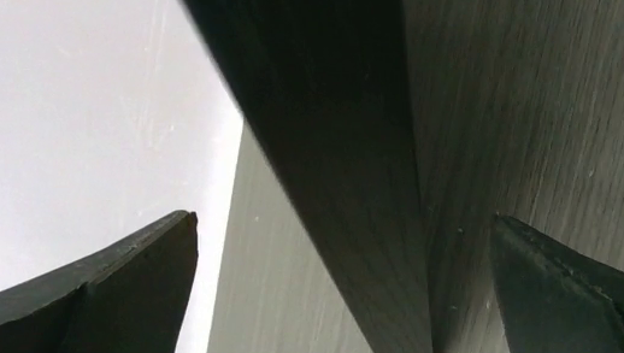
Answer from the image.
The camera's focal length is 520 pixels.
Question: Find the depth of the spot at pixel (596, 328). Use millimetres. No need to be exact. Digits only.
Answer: 82

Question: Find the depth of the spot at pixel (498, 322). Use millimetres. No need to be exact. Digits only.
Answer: 257

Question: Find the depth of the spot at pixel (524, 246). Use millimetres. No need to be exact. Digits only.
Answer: 116

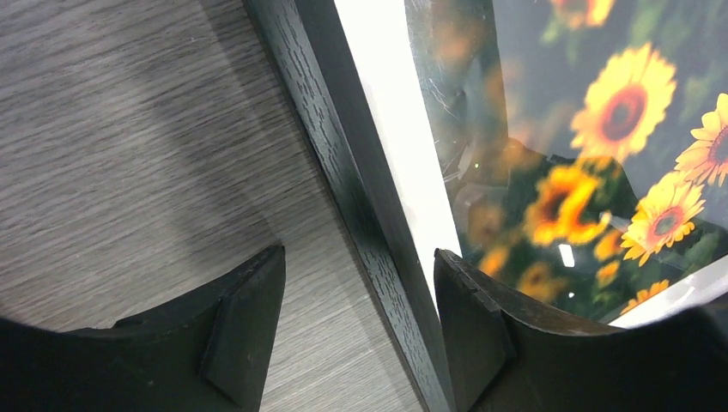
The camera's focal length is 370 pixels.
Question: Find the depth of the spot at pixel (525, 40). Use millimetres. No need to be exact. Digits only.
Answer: 137

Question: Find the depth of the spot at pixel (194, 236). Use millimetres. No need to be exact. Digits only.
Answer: 135

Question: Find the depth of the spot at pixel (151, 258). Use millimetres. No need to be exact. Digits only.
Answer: 134

